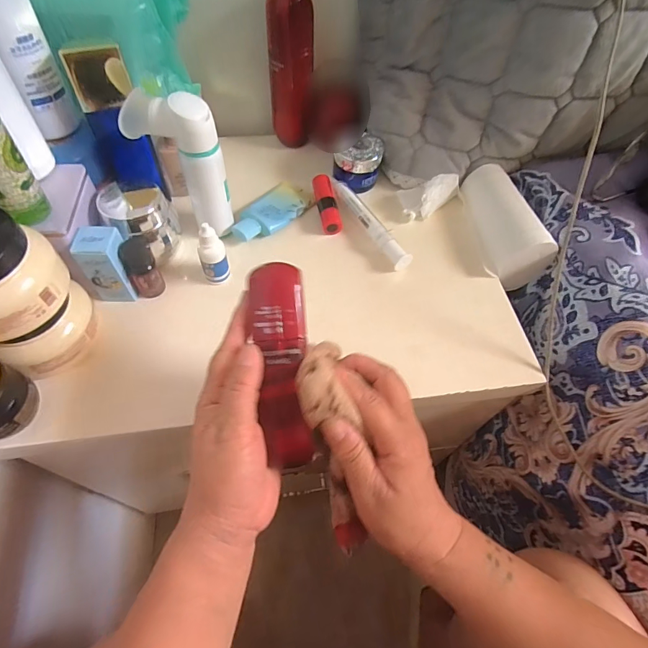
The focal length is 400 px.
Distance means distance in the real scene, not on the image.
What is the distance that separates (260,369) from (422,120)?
1.204ft

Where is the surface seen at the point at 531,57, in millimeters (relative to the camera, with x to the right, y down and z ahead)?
(202, -260, 394)

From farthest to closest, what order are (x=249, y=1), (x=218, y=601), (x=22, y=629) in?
(x=249, y=1)
(x=22, y=629)
(x=218, y=601)

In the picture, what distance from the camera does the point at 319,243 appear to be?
0.45 metres

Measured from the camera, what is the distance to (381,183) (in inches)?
19.98

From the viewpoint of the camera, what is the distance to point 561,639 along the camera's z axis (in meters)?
0.24

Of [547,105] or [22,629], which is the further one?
[547,105]

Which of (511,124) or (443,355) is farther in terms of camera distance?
(511,124)

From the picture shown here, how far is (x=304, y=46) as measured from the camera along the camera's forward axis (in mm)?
437

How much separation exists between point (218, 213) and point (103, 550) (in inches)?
17.14

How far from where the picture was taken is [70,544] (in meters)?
0.45

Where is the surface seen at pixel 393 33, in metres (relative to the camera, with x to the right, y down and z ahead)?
(0.075, -0.314, 0.436)

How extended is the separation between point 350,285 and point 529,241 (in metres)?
0.19

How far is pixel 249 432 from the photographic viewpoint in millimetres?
242

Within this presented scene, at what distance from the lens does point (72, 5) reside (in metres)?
0.37

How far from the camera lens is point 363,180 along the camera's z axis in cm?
48.0

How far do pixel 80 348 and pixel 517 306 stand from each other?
443 millimetres

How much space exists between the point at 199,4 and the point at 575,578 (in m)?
0.67

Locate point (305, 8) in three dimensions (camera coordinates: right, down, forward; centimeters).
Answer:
(-1.9, -32.5, 41.5)

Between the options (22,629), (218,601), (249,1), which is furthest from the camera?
(249,1)

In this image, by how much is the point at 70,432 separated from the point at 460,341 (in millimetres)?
359

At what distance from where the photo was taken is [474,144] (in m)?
0.46

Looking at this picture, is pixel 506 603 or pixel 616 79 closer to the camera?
pixel 506 603
